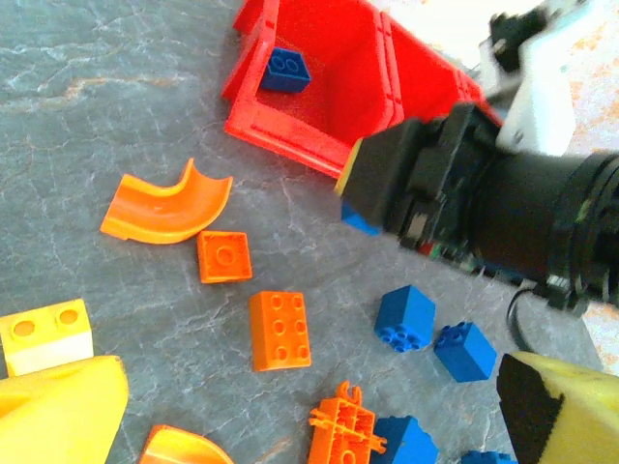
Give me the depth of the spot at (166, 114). 10.9 in.
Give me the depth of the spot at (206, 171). 10.9 in.
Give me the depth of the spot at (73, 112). 9.3 in.
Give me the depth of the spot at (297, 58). 13.9 in.
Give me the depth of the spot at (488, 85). 7.2 in.
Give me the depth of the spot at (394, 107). 12.2 in.
